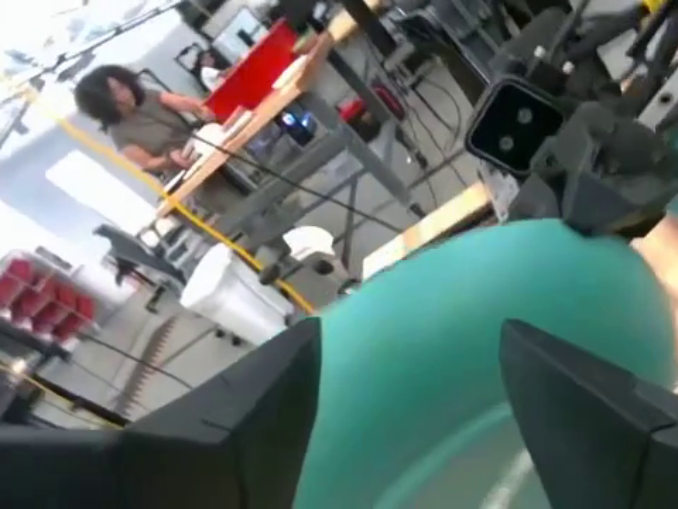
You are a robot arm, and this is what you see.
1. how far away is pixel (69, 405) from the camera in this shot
That's 277.7 cm.
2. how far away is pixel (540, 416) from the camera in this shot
That's 8.5 cm.
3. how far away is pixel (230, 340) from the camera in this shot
That's 348.6 cm.
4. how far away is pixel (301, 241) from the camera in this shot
That's 66.4 cm.
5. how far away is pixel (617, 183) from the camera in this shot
That's 19.1 cm.
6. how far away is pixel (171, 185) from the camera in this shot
That's 283.0 cm.
